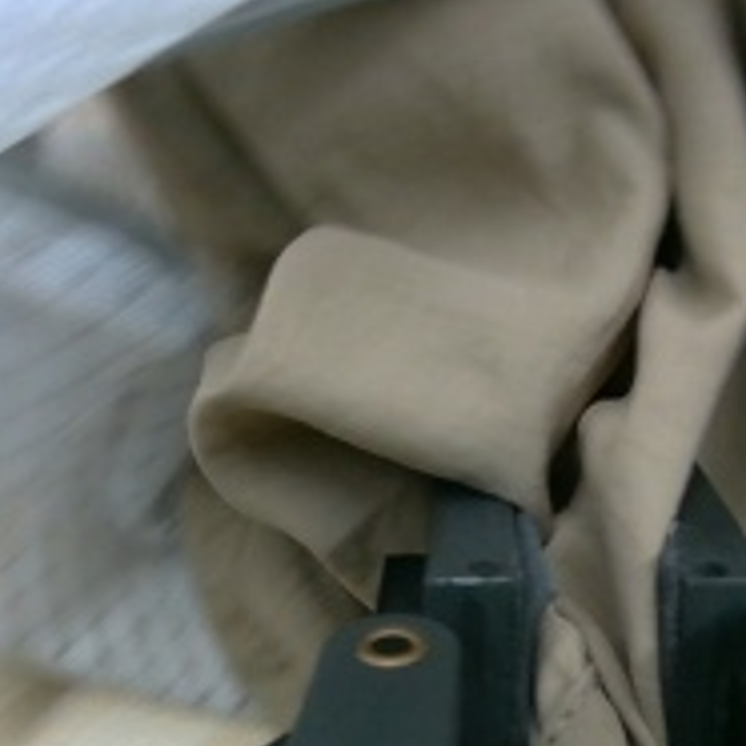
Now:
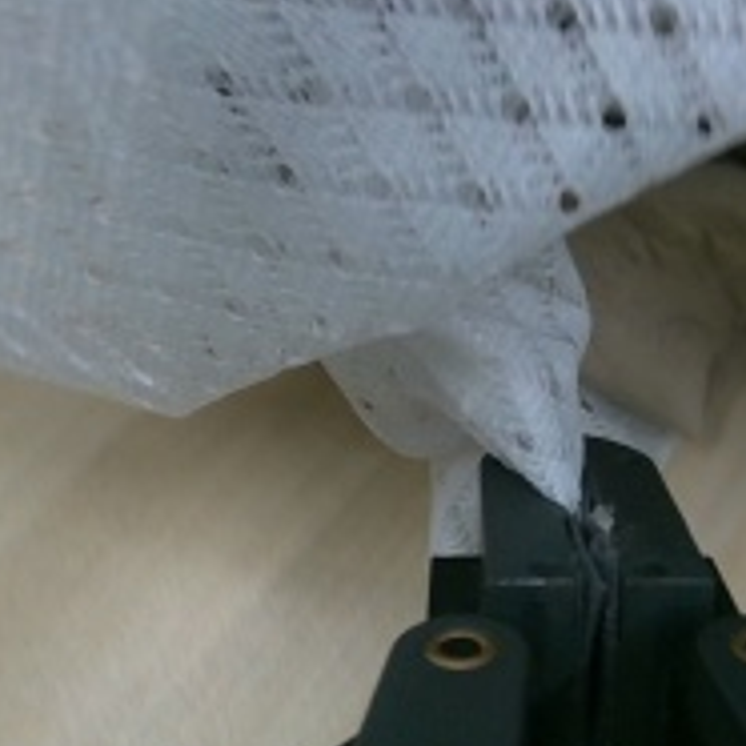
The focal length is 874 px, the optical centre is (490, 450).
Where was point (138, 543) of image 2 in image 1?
out of view
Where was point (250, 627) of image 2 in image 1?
out of view
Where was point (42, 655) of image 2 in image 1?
out of view
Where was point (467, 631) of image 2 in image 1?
on the gripper
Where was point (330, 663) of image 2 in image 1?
out of view
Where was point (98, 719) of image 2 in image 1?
out of view
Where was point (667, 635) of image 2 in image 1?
on the gripper
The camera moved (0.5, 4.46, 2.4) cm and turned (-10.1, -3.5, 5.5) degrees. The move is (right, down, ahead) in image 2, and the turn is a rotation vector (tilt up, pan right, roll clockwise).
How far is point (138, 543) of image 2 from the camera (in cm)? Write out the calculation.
Match in image 1: out of view, so can't triangulate
Depth ~ 11.9 cm
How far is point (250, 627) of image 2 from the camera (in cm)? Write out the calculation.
Match in image 1: out of view, so can't triangulate
Depth ~ 11.6 cm
